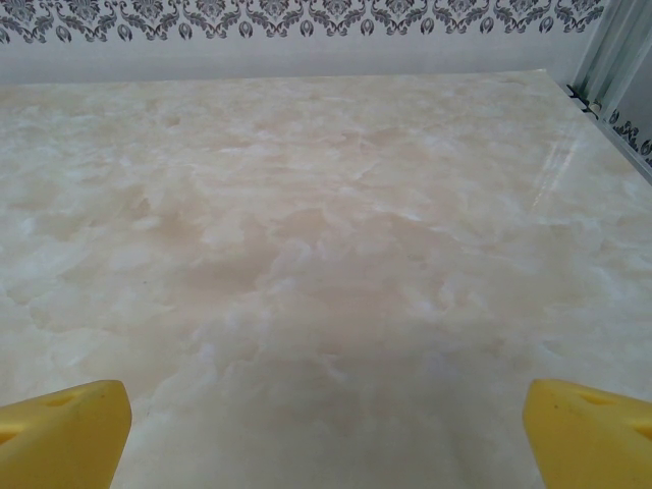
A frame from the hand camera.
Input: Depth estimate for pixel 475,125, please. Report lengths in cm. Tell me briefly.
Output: The estimated depth of pixel 475,125 from the camera is 34.6 centimetres.
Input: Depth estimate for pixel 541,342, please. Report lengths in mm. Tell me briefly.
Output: From the viewpoint of this photo, pixel 541,342 is 203 millimetres away.
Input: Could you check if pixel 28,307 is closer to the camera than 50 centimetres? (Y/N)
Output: Y
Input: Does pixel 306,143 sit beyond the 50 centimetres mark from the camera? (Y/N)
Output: N
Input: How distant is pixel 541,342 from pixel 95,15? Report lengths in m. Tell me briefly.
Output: Measured point to point, pixel 95,15 and pixel 541,342 are 0.462 metres apart.
